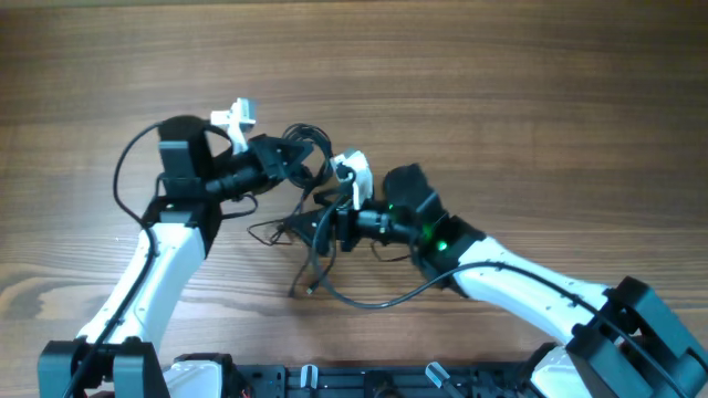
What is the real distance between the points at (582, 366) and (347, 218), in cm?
33.6
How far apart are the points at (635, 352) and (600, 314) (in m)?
0.059
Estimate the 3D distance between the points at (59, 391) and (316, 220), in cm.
34.3
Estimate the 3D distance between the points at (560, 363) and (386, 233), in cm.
26.7
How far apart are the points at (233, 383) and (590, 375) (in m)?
0.475
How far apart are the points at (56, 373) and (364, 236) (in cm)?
39.5
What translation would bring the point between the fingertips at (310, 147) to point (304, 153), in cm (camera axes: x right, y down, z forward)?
-0.7, 1.0, -1.4
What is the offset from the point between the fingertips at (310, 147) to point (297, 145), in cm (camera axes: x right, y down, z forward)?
-1.8, -0.1, -1.8
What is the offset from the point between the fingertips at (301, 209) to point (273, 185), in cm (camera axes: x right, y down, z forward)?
-3.7, -3.6, -2.5
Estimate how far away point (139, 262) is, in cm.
52.4
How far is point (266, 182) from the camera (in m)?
0.698
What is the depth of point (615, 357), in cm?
42.4
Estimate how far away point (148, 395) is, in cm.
42.0
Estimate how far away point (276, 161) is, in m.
0.717
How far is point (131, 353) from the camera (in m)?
0.419
